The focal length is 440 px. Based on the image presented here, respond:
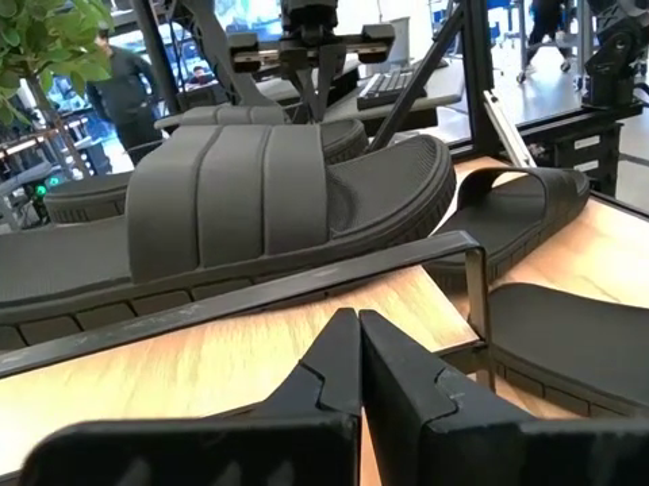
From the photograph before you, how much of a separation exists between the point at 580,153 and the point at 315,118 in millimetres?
492

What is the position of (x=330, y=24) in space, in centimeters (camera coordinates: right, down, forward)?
(0.6, -23.8, 47.8)

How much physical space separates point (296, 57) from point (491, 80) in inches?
14.03

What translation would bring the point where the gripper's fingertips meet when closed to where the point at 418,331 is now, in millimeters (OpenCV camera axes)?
(17, 4, 8)

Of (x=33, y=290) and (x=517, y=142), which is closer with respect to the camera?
(x=33, y=290)

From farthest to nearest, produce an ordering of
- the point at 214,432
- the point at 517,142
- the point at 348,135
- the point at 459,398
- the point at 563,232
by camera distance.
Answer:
the point at 517,142 > the point at 563,232 > the point at 348,135 > the point at 459,398 > the point at 214,432

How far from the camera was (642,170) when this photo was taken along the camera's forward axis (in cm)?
231.0

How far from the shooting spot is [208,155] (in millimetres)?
147

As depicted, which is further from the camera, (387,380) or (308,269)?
(308,269)

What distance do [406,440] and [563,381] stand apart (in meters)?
0.246

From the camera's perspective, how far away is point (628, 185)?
7.212 ft

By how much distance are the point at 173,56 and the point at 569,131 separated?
2.969 feet

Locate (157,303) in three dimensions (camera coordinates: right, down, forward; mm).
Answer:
(-54, 19, 139)

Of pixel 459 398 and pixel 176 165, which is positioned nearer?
pixel 459 398

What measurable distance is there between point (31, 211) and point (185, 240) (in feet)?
13.238

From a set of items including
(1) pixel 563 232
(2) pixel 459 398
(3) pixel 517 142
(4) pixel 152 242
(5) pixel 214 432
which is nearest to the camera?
(5) pixel 214 432

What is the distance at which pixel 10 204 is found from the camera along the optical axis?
10.702ft

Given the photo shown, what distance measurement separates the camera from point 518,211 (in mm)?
464

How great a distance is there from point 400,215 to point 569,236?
355 millimetres

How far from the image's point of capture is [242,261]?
14.0 cm

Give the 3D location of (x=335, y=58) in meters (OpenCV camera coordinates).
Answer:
(0.012, -0.204, 0.485)

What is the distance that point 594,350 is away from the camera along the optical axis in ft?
0.923

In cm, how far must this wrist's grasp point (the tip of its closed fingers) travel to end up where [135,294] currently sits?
7.4

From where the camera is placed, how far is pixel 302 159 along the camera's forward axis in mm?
152

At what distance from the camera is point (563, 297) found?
331mm

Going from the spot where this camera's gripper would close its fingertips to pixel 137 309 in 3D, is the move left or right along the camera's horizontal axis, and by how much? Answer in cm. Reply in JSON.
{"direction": "left", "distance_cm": 6.9}

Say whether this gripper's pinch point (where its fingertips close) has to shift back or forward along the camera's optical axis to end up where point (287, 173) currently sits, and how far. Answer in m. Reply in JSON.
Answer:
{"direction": "forward", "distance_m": 0.038}
